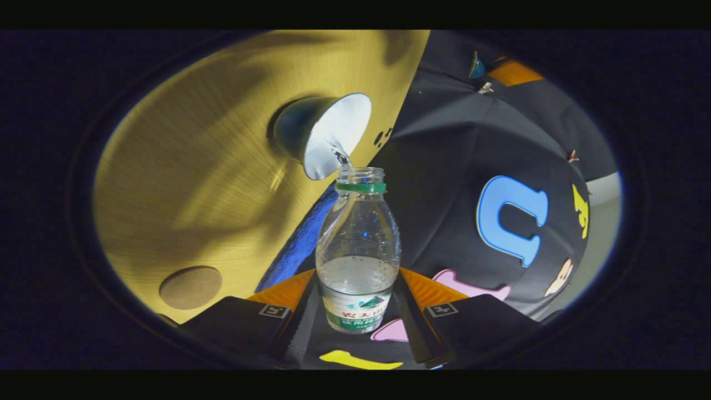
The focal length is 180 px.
Q: What's the camera depth reading for pixel (362, 295)?
A: about 11.4cm
Q: Give the depth of pixel (387, 269) relative to the camera.
A: about 11.5cm
Q: Please tell me the depth of pixel (472, 313) as seen from the camera.
A: about 6.4cm
Q: What's the camera-distance offset of pixel (420, 278) beyond pixel (445, 298)?
A: about 3.1cm
Q: Let me know the depth of pixel (255, 320).
A: about 6.3cm
Q: What's the depth to pixel (470, 308)?
A: about 6.8cm
